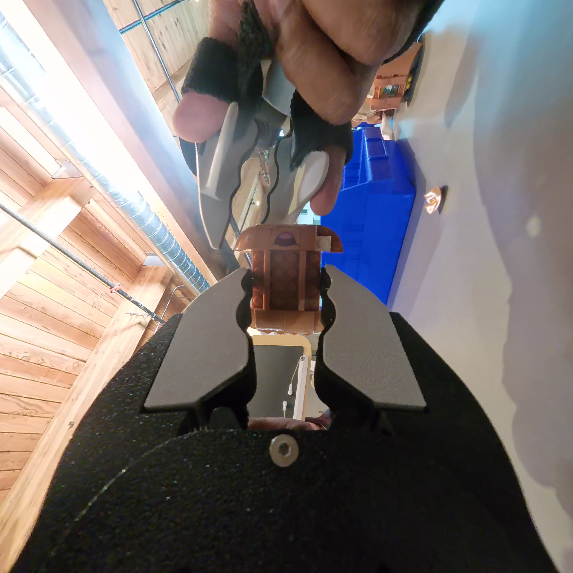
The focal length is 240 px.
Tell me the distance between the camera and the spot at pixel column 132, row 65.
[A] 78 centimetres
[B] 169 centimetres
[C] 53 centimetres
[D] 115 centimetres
B
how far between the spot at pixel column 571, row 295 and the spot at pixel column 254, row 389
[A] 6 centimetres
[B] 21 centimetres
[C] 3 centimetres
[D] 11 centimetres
D
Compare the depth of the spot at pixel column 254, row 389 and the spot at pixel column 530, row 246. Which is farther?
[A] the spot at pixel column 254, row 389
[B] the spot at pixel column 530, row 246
B
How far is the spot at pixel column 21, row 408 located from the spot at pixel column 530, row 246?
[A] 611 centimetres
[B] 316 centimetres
B
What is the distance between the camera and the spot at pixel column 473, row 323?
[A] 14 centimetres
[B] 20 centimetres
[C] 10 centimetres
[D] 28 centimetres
A
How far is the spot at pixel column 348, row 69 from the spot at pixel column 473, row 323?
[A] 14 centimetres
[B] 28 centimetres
A
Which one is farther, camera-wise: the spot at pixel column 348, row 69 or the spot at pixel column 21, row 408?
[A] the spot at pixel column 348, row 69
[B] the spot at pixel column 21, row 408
B
